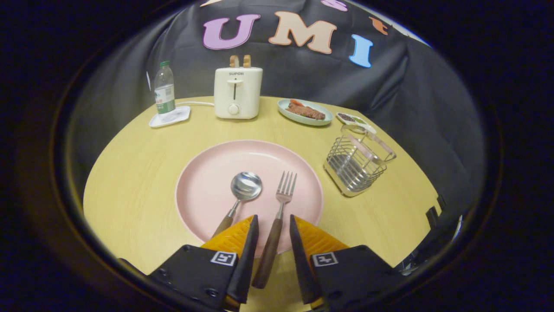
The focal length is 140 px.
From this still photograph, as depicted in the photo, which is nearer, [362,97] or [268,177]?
[268,177]

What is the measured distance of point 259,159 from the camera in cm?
24.6

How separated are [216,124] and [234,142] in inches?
5.95

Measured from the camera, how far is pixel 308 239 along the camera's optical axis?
0.301 feet

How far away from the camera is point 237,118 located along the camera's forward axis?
35.2cm

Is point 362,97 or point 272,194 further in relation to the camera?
point 362,97

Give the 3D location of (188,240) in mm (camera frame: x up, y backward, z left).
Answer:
(-115, -124, 116)

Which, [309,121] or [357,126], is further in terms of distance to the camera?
[309,121]

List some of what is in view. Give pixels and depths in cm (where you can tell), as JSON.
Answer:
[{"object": "spoon", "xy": [242, 193], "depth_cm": 18.2}, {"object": "tabletop", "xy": [134, 182]}, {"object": "little tray", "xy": [355, 120], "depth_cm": 50.9}, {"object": "pink plate", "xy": [203, 182], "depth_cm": 18.9}, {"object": "fork", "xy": [278, 221], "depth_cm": 14.6}, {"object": "bottle", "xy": [164, 89]}]

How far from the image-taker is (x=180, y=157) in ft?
0.758

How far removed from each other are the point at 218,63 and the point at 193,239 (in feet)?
2.612

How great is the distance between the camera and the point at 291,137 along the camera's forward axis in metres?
0.340

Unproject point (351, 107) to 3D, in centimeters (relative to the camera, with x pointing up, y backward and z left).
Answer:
(39.5, -75.0, -45.0)

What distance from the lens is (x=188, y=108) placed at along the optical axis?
1.241ft

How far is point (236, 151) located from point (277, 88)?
0.598 m

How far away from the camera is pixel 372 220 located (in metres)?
0.185

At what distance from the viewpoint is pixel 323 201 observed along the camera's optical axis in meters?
0.168

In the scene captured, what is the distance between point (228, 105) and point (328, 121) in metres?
0.294
